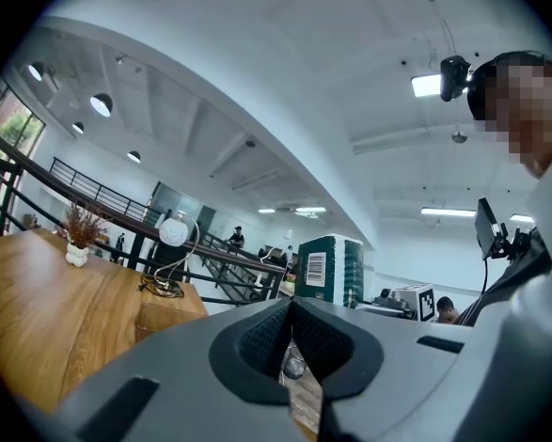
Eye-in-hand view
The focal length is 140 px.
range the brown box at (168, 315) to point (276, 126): 1.67 m
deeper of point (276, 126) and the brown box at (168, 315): point (276, 126)
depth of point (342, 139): 2.18 m
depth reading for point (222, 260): 1.07 m
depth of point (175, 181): 4.86 m
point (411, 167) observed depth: 2.09 m
